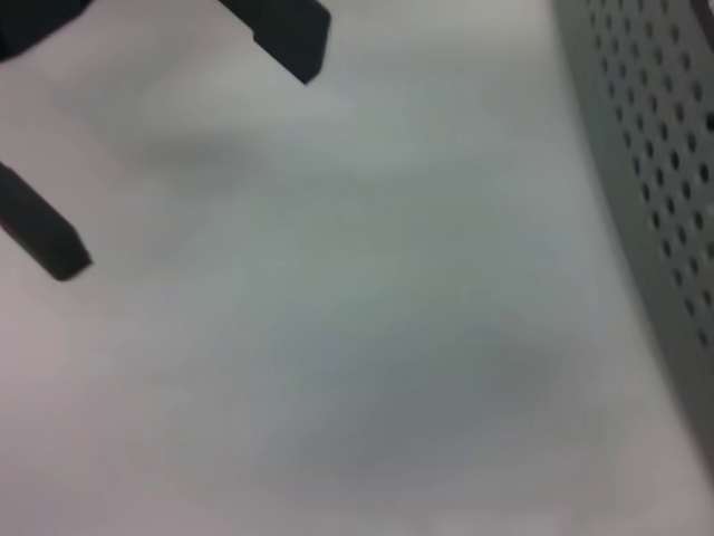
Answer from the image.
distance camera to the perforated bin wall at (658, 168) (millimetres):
213
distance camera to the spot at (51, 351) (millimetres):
241
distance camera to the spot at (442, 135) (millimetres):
281
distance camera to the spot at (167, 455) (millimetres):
229
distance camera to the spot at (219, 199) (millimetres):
268
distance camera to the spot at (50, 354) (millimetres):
241
